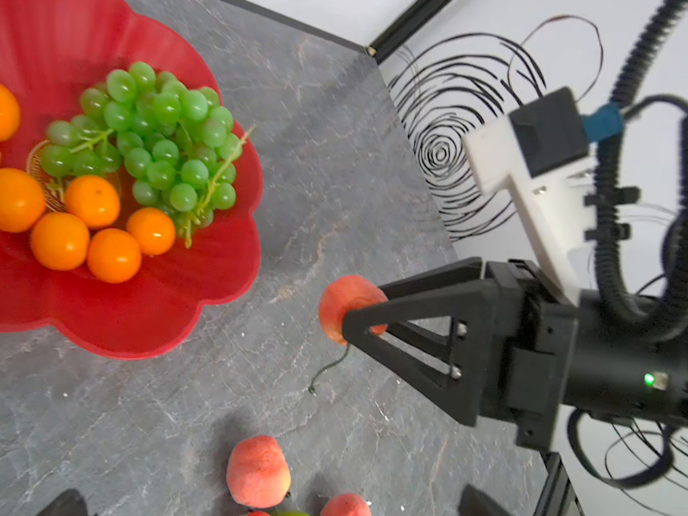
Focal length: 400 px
### Say the depth of the point at (580,45). A rough figure will do. Write numbers in words.
sixty-four centimetres

### which one is more distant the point at (251,89) or the point at (453,134)
the point at (453,134)

### What is the Euclidean distance between the point at (473,515) and the point at (337,69)? A rough figure will do. Write numbers in words.
sixty-one centimetres

